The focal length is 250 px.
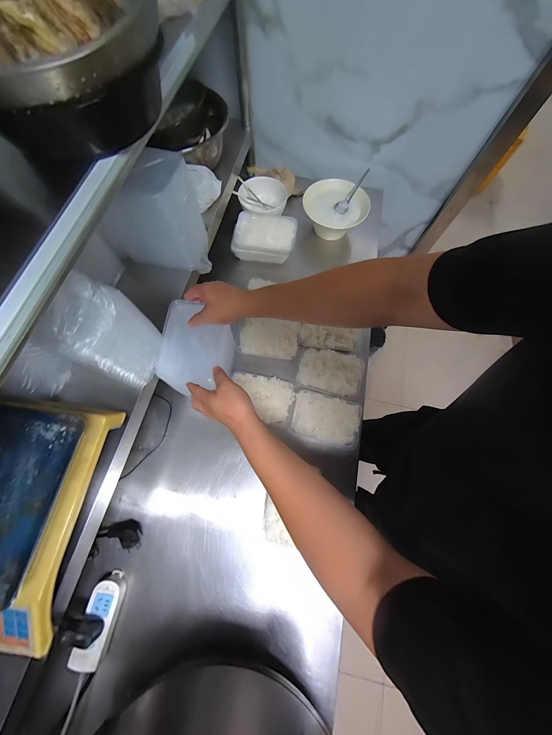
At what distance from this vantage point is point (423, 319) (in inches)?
12.53

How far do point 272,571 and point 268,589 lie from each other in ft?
0.102

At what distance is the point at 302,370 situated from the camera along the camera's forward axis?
636 mm

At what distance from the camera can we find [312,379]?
625mm

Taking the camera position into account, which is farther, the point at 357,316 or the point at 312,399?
the point at 312,399

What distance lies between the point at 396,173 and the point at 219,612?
1.308 meters

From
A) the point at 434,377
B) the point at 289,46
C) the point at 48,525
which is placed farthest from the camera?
the point at 434,377

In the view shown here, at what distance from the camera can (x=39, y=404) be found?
0.429m

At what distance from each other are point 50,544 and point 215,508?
0.278 metres

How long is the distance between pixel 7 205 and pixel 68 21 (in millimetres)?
221

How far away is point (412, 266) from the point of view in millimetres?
303

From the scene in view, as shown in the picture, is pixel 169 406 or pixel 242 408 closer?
pixel 242 408

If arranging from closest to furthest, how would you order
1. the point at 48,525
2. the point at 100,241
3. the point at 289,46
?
the point at 48,525, the point at 100,241, the point at 289,46

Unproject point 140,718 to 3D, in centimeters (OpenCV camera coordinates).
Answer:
(-25.4, 65.8, 47.2)

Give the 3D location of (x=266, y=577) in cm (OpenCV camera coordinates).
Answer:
(-1.9, 43.8, 52.4)

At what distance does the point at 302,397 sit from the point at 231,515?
0.306m

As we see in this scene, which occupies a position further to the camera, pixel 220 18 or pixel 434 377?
pixel 434 377

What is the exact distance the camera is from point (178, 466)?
1.905 ft

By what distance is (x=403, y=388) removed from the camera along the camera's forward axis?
1.385 m

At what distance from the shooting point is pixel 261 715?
37.4 centimetres

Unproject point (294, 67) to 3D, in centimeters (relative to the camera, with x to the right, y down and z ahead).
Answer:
(4.7, -78.6, 65.9)

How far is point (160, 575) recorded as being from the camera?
1.684 ft

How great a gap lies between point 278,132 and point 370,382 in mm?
1157
